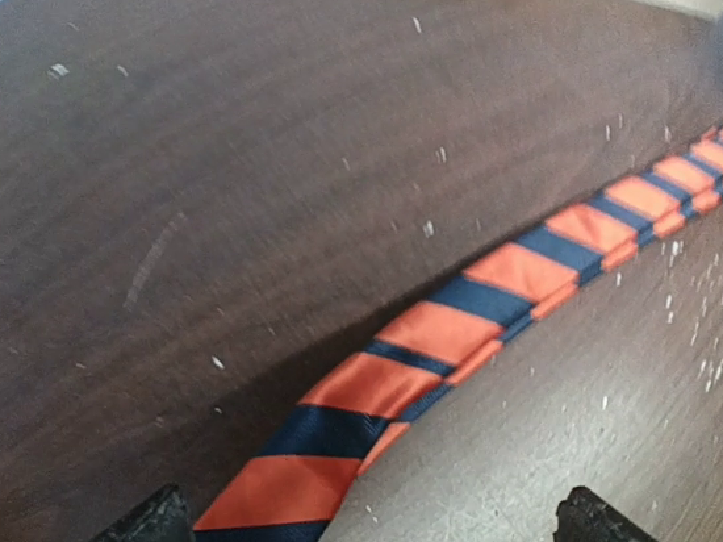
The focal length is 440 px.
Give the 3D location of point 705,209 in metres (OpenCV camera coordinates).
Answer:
(0.251, -0.048, 0.255)

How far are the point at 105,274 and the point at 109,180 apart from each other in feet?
0.179

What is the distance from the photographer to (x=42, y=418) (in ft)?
0.558

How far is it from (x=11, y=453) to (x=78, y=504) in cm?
4.7

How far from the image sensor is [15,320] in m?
0.183

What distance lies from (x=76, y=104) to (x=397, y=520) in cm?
29.8

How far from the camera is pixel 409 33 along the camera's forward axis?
0.271m

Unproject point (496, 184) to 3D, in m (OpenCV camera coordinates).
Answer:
(0.075, -0.049, 0.237)

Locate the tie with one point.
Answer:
(464, 317)

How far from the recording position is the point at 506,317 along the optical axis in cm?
20.5

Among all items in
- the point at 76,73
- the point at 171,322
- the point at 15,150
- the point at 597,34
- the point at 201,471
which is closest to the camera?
the point at 201,471

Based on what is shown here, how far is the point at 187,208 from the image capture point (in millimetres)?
213

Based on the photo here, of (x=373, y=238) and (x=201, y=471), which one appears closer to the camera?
(x=201, y=471)

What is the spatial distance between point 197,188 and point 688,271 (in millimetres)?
302

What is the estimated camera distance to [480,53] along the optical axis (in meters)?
0.272

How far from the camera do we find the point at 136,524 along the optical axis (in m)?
0.071

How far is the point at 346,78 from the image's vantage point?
25.1cm
